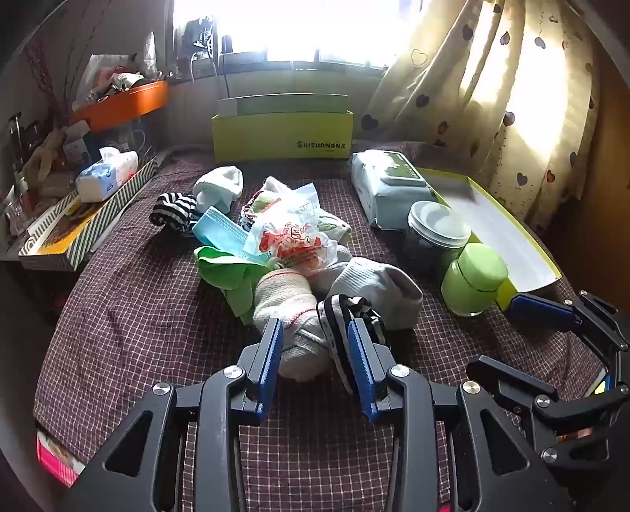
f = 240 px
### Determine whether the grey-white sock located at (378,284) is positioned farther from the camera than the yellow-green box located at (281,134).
No

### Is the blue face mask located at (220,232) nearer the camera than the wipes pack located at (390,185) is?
Yes

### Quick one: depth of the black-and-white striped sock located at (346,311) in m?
0.149

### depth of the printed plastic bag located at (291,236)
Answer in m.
0.197

